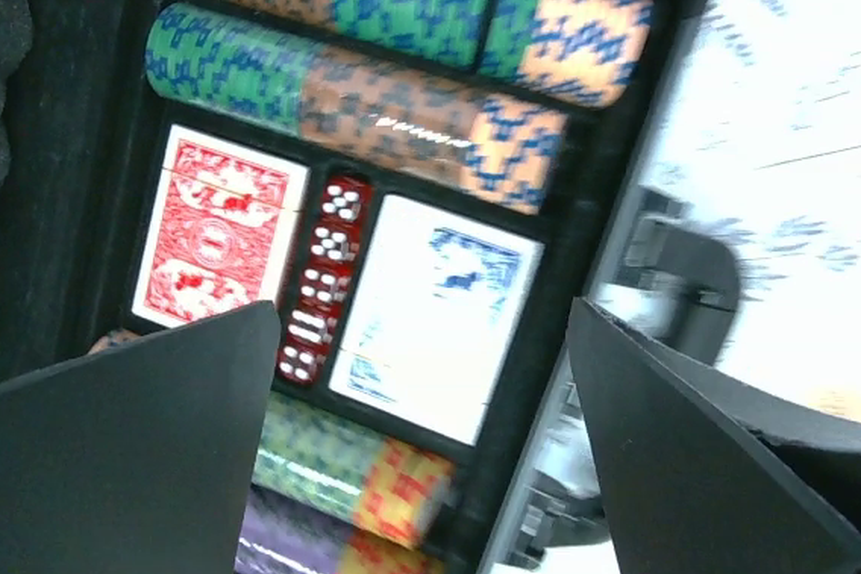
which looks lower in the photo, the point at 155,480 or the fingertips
the point at 155,480
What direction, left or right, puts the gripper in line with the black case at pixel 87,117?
left
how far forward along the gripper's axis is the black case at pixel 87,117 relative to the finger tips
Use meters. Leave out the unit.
0.110
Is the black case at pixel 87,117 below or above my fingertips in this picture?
above
